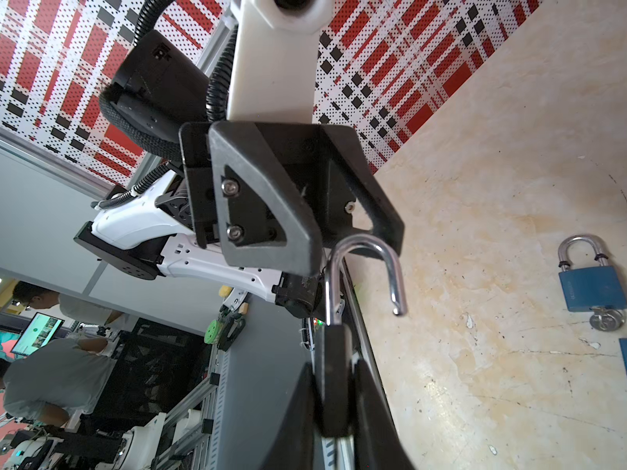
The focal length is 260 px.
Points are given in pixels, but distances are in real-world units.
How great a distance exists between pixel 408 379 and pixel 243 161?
378mm

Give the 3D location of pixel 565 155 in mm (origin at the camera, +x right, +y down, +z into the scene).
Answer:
(342, -101, 333)

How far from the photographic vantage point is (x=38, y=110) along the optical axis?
0.557 metres

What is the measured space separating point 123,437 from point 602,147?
125.2cm

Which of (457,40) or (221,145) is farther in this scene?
(457,40)

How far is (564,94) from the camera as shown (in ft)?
1.214

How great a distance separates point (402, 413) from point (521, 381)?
154 millimetres

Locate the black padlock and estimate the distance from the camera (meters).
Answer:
[333,391], 0.078 meters

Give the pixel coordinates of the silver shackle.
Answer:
(395, 280)

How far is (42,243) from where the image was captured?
2.401 ft

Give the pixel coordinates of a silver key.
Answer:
(606, 319)

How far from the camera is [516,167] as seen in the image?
1.244 feet

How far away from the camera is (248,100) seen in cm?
13.8

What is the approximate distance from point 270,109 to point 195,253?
35.3 cm

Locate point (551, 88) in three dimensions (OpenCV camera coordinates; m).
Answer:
(0.379, -0.219, 0.390)

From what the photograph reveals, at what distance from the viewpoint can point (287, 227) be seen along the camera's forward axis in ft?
0.305

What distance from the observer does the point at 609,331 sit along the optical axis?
9.24 inches

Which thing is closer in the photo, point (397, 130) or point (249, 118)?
point (249, 118)

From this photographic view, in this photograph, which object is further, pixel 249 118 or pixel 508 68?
pixel 508 68

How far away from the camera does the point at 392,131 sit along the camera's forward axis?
0.666 metres
